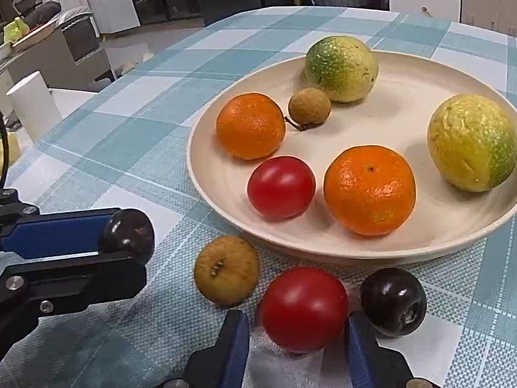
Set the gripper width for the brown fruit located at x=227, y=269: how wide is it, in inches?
Approx. 1 in
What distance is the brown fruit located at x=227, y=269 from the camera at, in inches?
Approx. 6 in
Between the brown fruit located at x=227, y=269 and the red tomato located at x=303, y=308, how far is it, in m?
Approx. 0.04 m
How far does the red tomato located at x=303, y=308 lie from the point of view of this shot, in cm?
Approx. 12 cm
